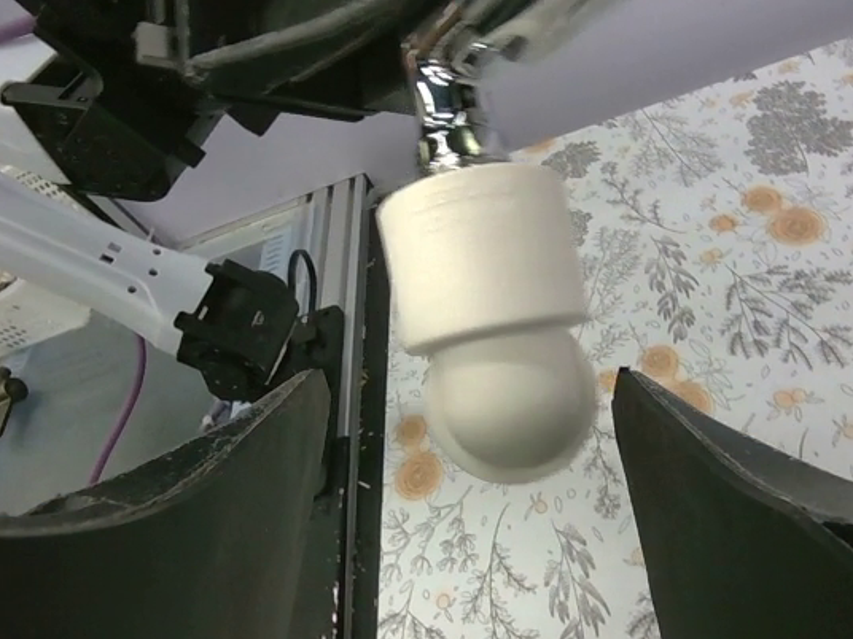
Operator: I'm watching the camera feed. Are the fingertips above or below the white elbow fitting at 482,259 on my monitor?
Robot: below
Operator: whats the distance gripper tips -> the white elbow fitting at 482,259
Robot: 5.0 centimeters
